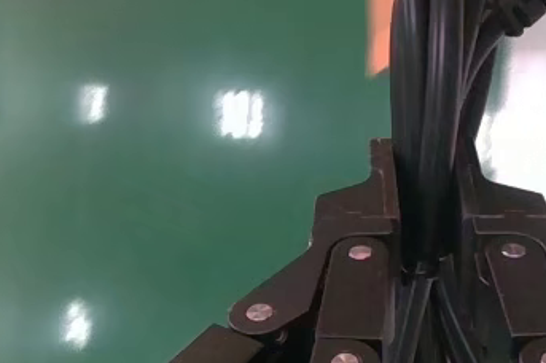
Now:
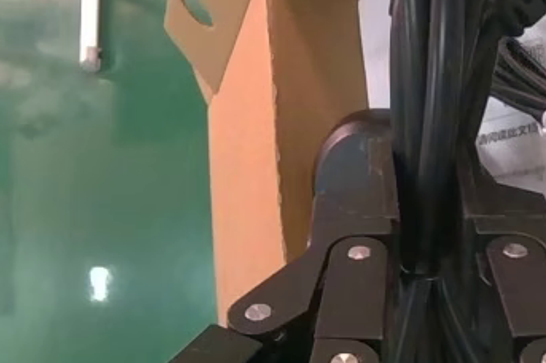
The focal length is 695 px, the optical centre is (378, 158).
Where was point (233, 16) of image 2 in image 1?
out of view
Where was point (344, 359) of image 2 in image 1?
on the gripper
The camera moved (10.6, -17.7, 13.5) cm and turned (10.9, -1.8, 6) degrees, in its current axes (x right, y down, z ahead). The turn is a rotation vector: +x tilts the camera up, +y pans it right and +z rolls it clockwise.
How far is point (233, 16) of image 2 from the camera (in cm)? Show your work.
Match in image 1: out of view, so can't triangulate
Depth ≈ 37.7 cm
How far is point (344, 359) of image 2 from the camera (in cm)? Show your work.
Match in image 1: it moves with the camera, so can't triangulate
Depth ≈ 9.6 cm
